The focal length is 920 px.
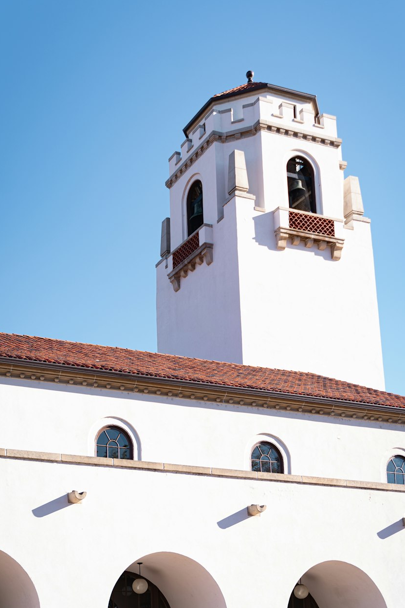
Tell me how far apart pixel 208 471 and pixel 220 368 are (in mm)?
4278

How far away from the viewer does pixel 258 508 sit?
19.2 metres

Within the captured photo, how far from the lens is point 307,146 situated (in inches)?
1219

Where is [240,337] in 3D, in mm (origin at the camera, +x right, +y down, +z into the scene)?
(1141, 1011, 27555)

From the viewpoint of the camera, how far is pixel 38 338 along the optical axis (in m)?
22.0

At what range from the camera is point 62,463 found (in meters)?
17.7

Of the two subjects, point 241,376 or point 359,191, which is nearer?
point 241,376

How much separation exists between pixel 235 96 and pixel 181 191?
3848mm

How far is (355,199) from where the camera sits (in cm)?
3128

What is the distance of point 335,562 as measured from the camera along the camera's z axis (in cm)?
2033

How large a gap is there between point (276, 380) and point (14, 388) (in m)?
7.27

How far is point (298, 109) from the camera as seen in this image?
104 ft

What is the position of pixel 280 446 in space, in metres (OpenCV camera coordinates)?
(1.76, 3.23, 20.78)

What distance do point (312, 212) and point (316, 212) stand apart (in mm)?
342

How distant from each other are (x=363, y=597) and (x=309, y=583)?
151 centimetres

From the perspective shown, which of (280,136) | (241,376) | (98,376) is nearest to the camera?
(98,376)

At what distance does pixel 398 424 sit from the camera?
2246 cm

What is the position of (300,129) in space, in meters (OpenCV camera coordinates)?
(3.28, -5.83, 30.97)

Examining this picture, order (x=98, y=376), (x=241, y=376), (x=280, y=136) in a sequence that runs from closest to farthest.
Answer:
(x=98, y=376), (x=241, y=376), (x=280, y=136)

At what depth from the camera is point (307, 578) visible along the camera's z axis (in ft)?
71.2

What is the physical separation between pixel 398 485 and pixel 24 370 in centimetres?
925

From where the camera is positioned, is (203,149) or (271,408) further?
(203,149)
